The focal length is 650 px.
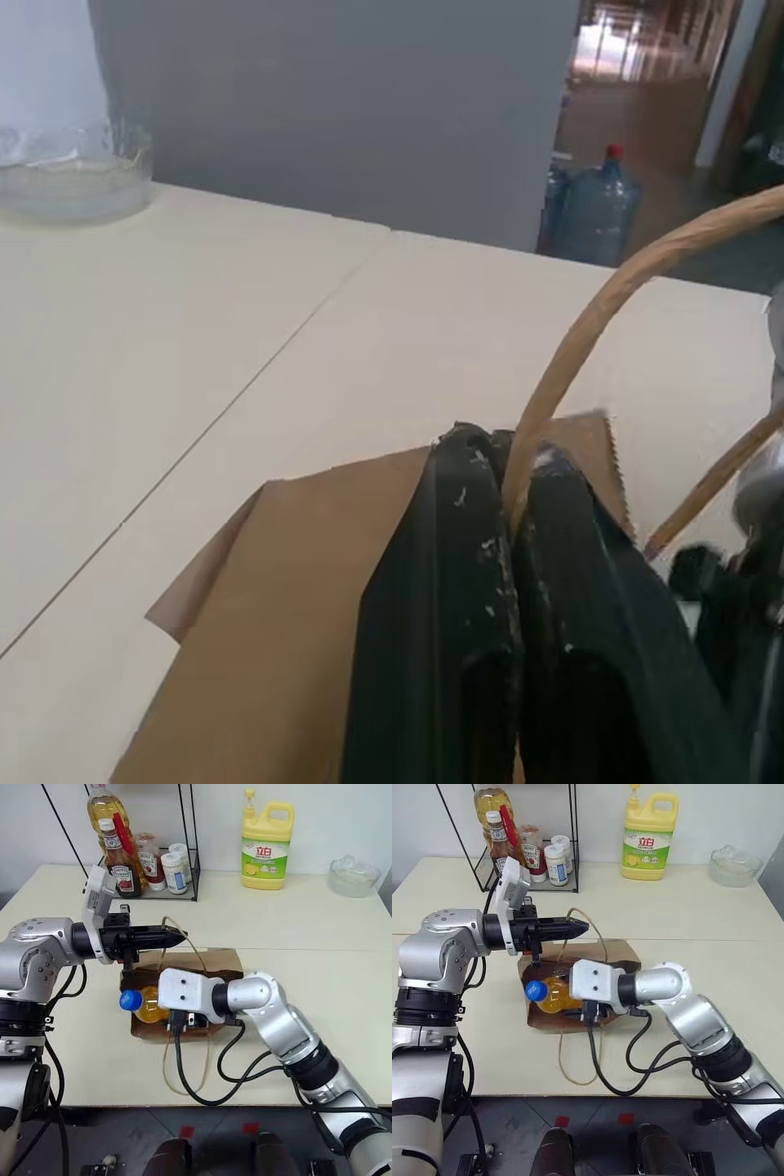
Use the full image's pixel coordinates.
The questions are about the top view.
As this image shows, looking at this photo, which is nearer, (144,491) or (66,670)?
(66,670)

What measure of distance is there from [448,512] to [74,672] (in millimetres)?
272

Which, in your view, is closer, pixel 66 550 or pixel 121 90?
pixel 66 550

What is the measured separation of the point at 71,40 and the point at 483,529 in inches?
34.74

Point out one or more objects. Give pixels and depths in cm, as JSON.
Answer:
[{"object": "handle", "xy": [627, 280], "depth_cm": 7.1}]

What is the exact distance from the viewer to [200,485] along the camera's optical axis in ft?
1.215

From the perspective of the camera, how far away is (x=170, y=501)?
1.182ft

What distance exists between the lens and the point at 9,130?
0.704m

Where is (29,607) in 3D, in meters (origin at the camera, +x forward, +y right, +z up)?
(0.302, -0.165, -0.099)

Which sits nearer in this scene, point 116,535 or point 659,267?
point 659,267

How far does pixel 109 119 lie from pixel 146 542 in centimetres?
68.4

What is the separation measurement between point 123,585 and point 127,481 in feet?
0.244

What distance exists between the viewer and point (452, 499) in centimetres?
7.0

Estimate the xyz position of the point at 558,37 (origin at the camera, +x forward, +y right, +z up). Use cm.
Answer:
(66.4, 17.4, 37.2)

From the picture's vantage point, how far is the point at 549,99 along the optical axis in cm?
69.7

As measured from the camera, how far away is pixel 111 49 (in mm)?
774

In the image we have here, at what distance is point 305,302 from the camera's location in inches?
21.66

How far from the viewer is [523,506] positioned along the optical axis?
0.230 ft
